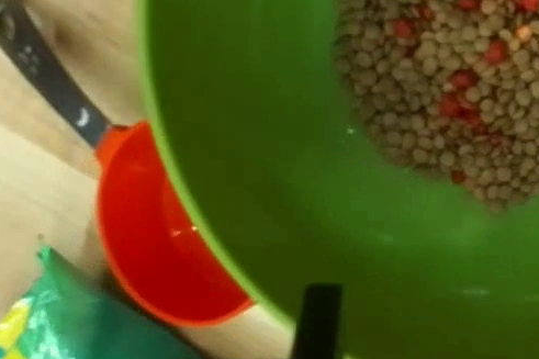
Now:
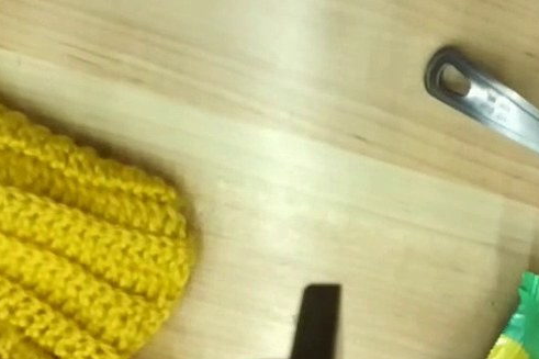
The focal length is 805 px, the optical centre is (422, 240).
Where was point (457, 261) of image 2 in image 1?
[15, 218]
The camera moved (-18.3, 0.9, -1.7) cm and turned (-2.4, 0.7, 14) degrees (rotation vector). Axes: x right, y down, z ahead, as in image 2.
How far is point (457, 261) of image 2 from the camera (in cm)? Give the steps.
Same point in image 1: (15, 218)
Lens distortion: small
Corrected for the turn = (15, 218) rotated by (2.4, -0.7, -14) degrees = (6, 285)
Parallax in x = 6 - 457 = -451 px
Pixels from centre = 6 - 422 = -416 px
Depth = (focal length * move right - pixels from centre * move ahead) / parallax = (805 * (-18.3) - (-416) * (-1.7)) / (-451) = (-14731.5 - 707.2) / (-451) = -15438.7 / (-451) = 34.2 cm
